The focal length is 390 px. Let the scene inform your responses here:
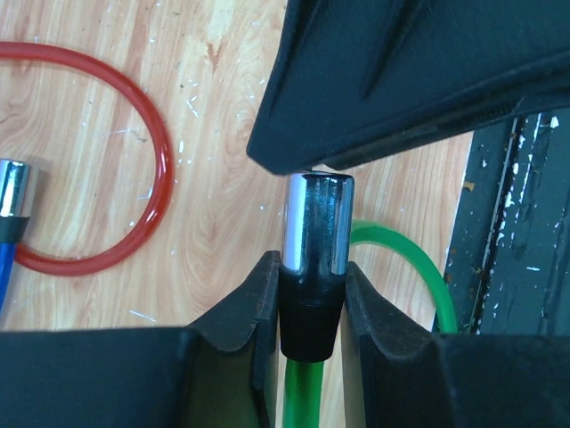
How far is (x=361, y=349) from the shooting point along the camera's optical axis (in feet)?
0.250

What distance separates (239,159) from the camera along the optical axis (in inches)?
11.57

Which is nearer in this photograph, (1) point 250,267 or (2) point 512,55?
(2) point 512,55

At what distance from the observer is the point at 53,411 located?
0.104 ft

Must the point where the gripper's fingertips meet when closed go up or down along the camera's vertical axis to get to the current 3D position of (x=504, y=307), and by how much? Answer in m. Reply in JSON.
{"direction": "down", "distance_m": 0.045}

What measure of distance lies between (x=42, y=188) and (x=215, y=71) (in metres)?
0.166

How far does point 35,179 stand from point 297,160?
11.13 inches

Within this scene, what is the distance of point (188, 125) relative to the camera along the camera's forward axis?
0.992 feet

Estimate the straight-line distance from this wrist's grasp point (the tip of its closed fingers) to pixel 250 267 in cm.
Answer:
14.6

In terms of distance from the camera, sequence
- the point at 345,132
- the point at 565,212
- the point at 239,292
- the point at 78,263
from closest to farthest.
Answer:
the point at 345,132, the point at 239,292, the point at 565,212, the point at 78,263

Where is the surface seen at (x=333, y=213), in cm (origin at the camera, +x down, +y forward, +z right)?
(0.0, 11.1, 1.4)

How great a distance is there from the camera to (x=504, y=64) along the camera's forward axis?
0.064m

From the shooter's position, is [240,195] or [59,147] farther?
[59,147]

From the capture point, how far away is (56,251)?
31.6 cm

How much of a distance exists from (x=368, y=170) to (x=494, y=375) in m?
0.253

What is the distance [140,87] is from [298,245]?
0.830ft

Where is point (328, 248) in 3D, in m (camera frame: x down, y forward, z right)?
(0.010, 0.112, 0.013)

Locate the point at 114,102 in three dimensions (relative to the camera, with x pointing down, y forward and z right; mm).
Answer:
(-87, 314, -133)

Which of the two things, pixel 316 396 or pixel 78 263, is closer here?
pixel 316 396

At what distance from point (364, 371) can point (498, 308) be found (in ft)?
0.754

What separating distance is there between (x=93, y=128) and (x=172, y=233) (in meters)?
0.106

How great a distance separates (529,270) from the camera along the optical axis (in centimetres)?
25.3

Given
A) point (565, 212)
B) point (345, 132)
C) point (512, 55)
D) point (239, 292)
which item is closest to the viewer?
point (512, 55)

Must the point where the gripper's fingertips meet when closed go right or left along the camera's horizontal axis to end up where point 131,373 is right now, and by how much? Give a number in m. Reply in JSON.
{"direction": "left", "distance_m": 0.026}

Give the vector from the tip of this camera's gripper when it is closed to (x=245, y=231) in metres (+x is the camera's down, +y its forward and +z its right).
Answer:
(-0.007, 0.142, -0.042)

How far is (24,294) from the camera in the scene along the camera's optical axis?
12.56 inches

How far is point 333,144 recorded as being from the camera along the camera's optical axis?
8.7 centimetres
